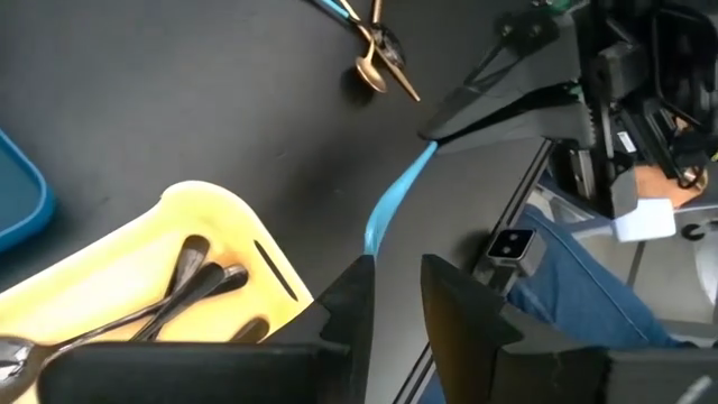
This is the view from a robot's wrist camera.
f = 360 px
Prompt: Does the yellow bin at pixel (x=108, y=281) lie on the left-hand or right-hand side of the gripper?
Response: The yellow bin lies to the gripper's left.

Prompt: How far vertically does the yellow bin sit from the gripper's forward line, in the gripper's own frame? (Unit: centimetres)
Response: The up/down move of the end effector in its own frame that lines it up with the yellow bin is 6.9 centimeters down.

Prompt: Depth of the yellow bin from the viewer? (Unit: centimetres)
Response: The depth at the yellow bin is 23.1 centimeters.

